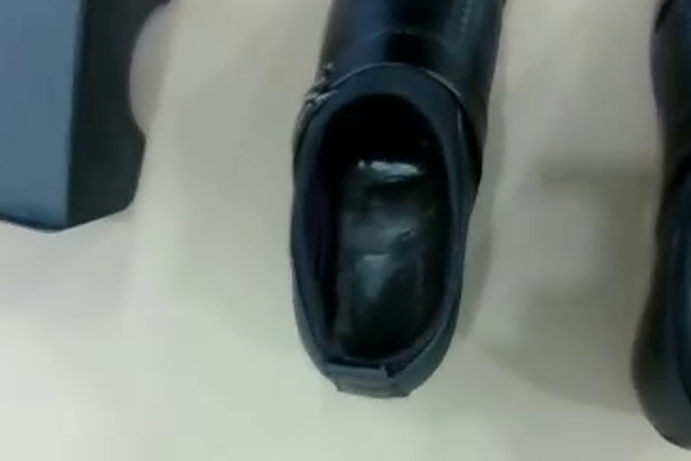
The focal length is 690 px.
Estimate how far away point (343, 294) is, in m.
0.275
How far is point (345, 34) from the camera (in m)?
0.278
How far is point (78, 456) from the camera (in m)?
0.393
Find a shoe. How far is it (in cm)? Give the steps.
Position in the image: (392, 125)
Edge pixels: (303, 108), (484, 133)
Size in pixels = √((484 - 303)² + (133 - 108)²) = 183 px
Real size ≈ 7.2 cm
Depth = focal length × real size / size in pixels = 690 × 7.2 / 183 = 27.1 cm
